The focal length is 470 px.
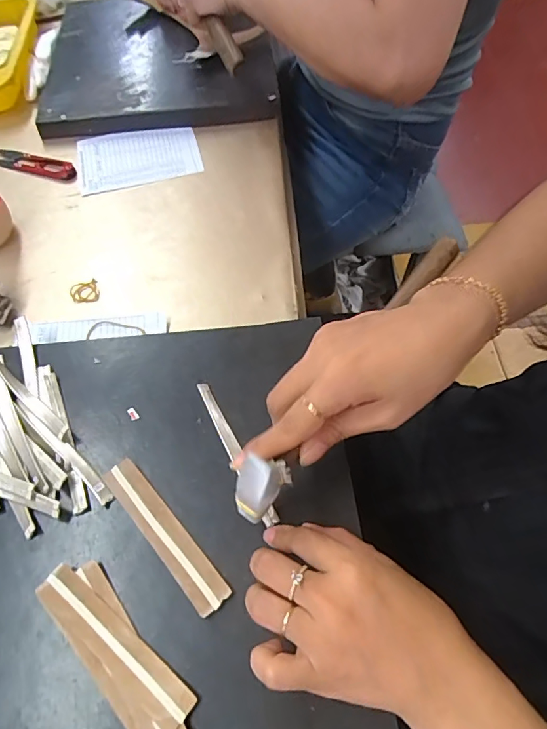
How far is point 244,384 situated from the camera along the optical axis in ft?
1.255

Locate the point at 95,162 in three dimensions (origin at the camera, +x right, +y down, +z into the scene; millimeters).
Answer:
(-213, -238, 556)

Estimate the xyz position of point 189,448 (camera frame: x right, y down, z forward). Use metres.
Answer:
(-0.065, 0.065, 0.351)

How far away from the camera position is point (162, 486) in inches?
13.13

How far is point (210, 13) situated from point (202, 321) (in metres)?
0.356

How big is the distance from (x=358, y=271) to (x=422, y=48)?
72.0cm

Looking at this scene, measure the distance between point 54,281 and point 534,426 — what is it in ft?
1.501

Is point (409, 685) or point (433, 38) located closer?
point (409, 685)

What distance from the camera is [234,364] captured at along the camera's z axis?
392 mm

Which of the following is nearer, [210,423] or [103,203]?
[210,423]

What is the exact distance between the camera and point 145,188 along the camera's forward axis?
0.535 metres

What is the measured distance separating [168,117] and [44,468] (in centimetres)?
45.1

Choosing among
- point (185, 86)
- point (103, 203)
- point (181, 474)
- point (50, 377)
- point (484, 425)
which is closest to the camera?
point (181, 474)

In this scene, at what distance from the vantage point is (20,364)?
38.5 centimetres

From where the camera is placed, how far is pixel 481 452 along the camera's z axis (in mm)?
404

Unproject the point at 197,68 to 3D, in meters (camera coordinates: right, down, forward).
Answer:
(-0.097, -0.364, 0.598)

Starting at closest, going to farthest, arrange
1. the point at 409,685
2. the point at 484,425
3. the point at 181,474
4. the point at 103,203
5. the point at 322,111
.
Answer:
the point at 409,685
the point at 181,474
the point at 484,425
the point at 103,203
the point at 322,111

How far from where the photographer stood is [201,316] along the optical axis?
0.447 m

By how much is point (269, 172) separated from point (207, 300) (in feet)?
0.622

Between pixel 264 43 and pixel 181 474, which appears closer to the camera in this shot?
pixel 181 474

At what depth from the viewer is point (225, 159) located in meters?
0.564

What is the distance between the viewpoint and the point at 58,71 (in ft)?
2.028

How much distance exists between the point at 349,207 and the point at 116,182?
33.2 cm
